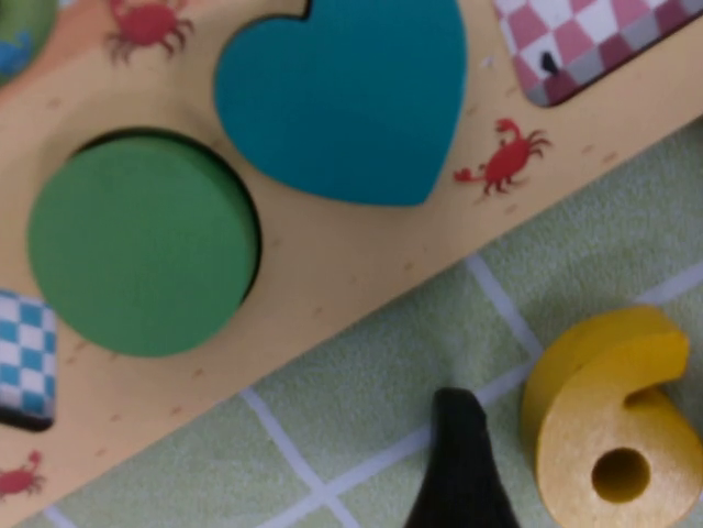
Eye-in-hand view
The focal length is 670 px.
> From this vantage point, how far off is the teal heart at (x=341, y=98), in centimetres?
9.5cm
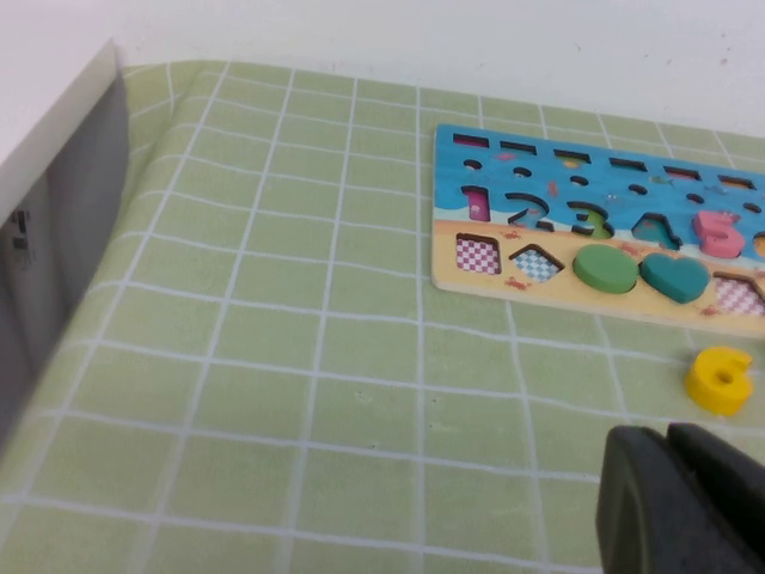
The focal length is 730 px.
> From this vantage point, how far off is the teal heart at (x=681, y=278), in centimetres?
39.9cm
